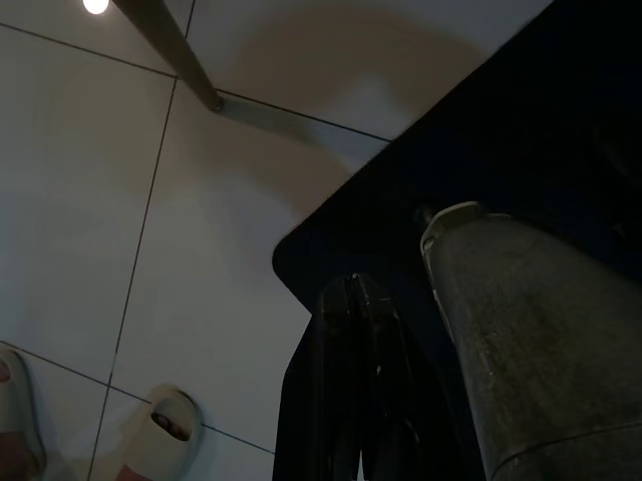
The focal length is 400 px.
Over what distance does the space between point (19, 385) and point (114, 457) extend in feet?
0.661

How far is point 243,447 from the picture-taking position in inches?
26.21

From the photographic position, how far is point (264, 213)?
0.596 meters

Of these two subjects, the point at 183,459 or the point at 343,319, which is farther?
the point at 183,459

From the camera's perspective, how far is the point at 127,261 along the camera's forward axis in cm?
63.8

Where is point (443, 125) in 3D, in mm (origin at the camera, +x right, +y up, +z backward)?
(172, 163, -567)

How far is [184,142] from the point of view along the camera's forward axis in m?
0.594

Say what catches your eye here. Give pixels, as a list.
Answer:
- dark mat [521, 130]

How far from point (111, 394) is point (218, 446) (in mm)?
201

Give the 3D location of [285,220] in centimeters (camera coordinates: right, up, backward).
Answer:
(-5.4, 2.9, -59.4)

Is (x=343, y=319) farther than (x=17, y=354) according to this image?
No

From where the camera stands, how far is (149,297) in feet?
2.115

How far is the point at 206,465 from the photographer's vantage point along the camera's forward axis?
2.211 ft

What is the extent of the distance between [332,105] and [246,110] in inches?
4.88

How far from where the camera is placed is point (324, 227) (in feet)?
1.947

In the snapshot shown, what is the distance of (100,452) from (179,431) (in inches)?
6.76

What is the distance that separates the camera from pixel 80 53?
58.6 centimetres
